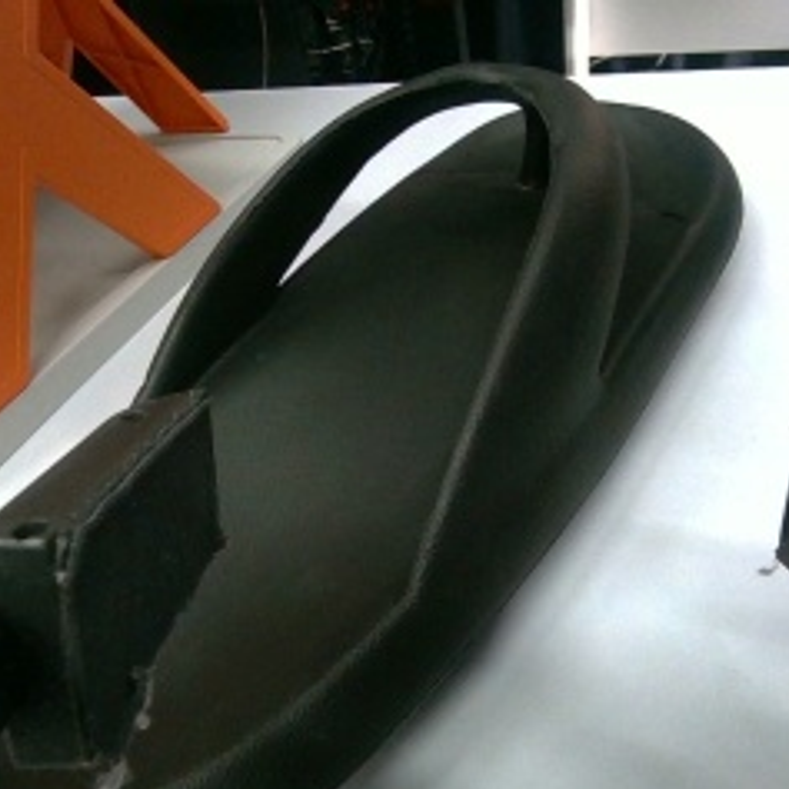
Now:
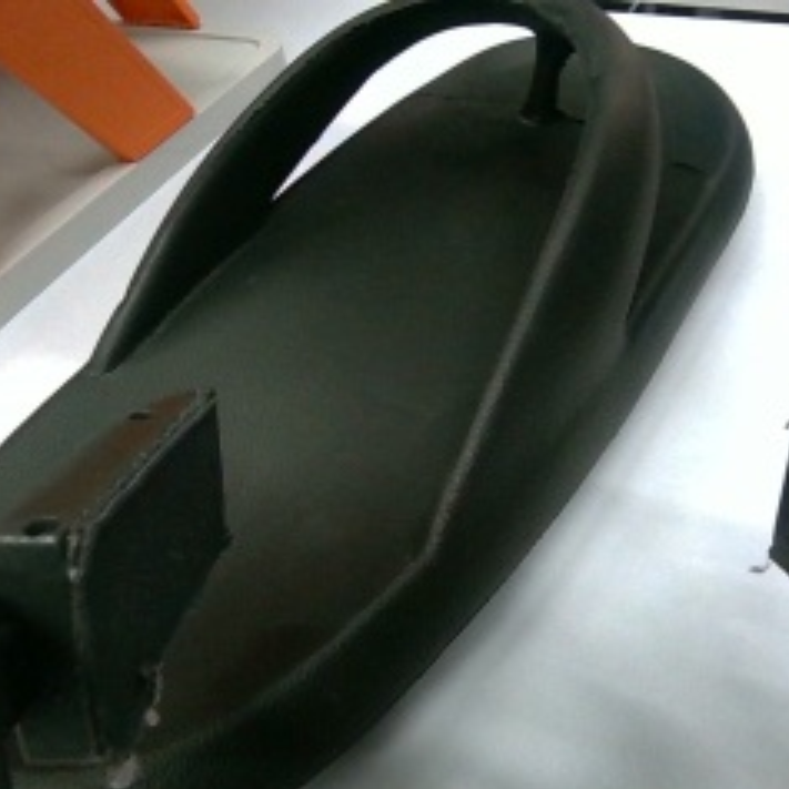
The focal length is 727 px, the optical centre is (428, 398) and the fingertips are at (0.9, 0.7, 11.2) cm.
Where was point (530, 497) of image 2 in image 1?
[511, 538]
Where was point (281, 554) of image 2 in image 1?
[277, 608]
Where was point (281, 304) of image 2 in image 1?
[288, 376]
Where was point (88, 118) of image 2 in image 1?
[123, 222]
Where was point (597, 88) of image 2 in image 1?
[560, 154]
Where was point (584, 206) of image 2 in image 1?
[545, 265]
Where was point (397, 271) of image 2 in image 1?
[396, 337]
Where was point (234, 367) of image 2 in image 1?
[244, 436]
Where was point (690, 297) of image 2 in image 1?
[676, 339]
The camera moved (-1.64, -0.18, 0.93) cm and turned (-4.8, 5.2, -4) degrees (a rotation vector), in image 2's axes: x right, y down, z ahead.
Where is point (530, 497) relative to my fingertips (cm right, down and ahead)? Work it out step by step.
In image 1: (511, 538)
Lens distortion: small
Without the rotation = (511, 538) rotated by (4.8, -5.2, 4) degrees = (436, 478)
Shift in x = 436 - 530 = -94 px
Pixels from centre = 436 - 428 = 8 px
Depth = (focal length * move right - pixels from centre * move ahead) / shift = (727 * (-1.64) - 8 * 0.93) / (-94) = (-1192.28 - 7.44) / (-94) = -1199.72 / (-94) = 12.8 cm
Right of the camera = (x - centre x) * depth / focal length = (530 - 428) * 12.8 / 727 = 1.8 cm
Down from the camera = (y - centre y) * depth / focal length = (497 - 398) * 12.8 / 727 = 1.7 cm
From the fingertips = (right, down, depth) - fingertips = (1.8, 1.7, 12.8) - (0.9, 0.7, 11.2) = (0.9, 1.0, 1.6) cm
Between the fingers? maybe
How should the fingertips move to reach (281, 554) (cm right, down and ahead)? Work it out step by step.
In image 1: (277, 608)
Lens distortion: small
Without the rotation = (277, 608) rotated by (4.8, -5.2, 4) degrees = (198, 534)
Shift in x = 198 - 281 = -83 px
Pixels from centre = 198 - 428 = -230 px
Depth = (focal length * move right - pixels from centre * move ahead) / shift = (727 * (-1.64) - (-230) * 0.93) / (-83) = (-1192.28 - (-213.9)) / (-83) = -978.38 / (-83) = 11.8 cm
Right of the camera = (x - centre x) * depth / focal length = (281 - 428) * 11.8 / 727 = -2.4 cm
Down from the camera = (y - centre y) * depth / focal length = (554 - 398) * 11.8 / 727 = 2.5 cm
From the fingertips = (right, down, depth) - fingertips = (-2.4, 2.5, 11.8) - (0.9, 0.7, 11.2) = (-3.3, 1.8, 0.6) cm
Between the fingers? no
